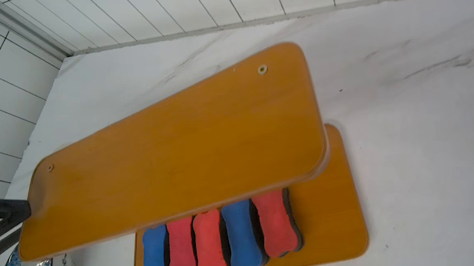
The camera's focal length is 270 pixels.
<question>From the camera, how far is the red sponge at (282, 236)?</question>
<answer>27.0 cm</answer>
